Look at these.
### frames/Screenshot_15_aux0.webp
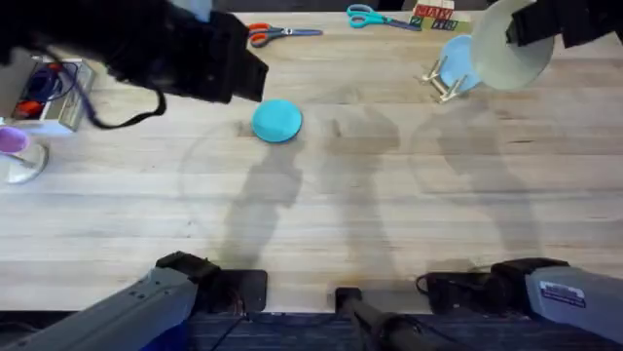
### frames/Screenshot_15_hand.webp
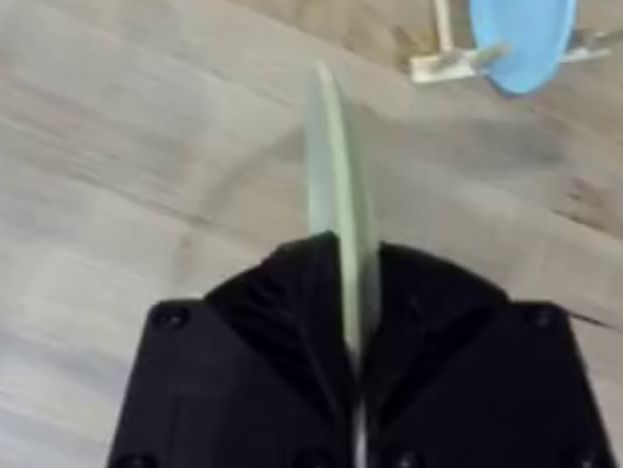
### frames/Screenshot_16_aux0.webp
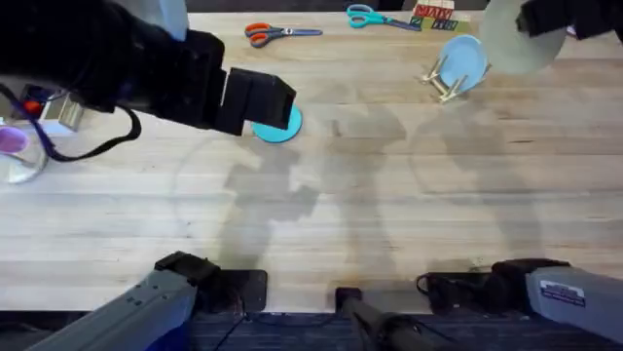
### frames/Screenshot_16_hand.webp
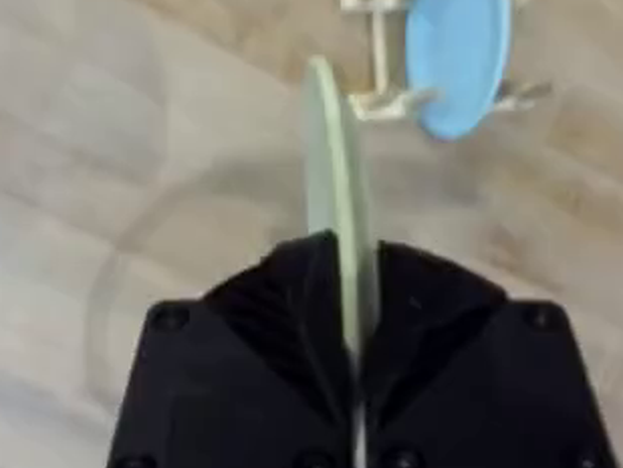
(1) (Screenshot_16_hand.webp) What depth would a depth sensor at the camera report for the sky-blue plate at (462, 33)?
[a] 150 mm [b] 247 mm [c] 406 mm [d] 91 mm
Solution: [c] 406 mm
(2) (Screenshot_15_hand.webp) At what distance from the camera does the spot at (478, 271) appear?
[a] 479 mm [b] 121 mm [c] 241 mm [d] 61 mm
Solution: [a] 479 mm
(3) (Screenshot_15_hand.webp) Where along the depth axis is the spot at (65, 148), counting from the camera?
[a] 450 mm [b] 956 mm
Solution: [a] 450 mm
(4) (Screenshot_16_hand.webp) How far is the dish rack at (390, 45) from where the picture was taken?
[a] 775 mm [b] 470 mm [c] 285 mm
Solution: [b] 470 mm
